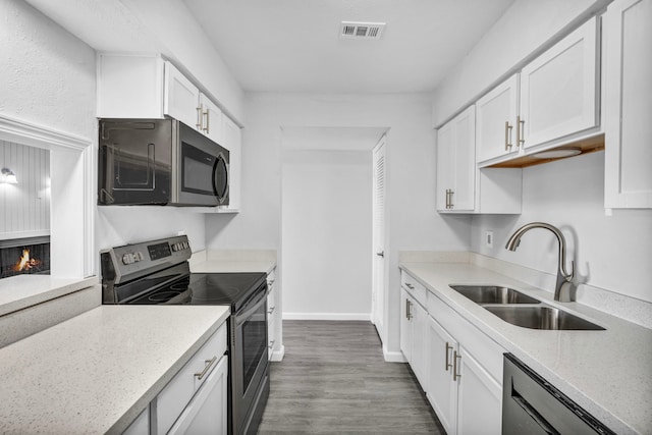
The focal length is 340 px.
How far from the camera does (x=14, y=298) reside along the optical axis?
1.15 metres

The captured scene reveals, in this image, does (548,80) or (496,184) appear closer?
(548,80)

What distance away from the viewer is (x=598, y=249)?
5.11 ft

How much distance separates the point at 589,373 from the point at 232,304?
134cm

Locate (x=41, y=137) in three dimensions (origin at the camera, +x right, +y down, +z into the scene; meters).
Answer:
(-1.08, -0.30, 1.29)

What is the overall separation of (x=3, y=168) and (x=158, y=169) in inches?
77.2

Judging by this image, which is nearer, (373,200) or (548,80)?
(548,80)

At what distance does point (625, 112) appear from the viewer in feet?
3.43

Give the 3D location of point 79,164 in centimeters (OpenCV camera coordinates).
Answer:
(-109, -23, 151)

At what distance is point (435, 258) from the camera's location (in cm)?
302

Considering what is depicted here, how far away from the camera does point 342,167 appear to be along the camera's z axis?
418 cm

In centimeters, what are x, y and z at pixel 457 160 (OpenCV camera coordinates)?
(98, -42, 254)

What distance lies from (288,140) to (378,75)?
1286mm

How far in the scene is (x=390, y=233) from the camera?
304cm

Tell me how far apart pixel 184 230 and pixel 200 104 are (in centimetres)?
102

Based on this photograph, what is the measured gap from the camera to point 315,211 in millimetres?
4195

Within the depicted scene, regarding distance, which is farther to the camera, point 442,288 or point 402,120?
point 402,120

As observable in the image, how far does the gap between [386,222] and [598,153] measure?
1.76 m

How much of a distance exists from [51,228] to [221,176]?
957 mm

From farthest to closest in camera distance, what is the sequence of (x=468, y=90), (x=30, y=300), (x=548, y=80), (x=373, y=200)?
(x=373, y=200), (x=468, y=90), (x=548, y=80), (x=30, y=300)

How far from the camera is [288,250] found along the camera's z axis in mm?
4227

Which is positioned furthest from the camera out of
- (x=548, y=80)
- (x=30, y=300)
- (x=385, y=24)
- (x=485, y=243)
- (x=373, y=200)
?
(x=373, y=200)

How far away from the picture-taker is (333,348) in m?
3.27
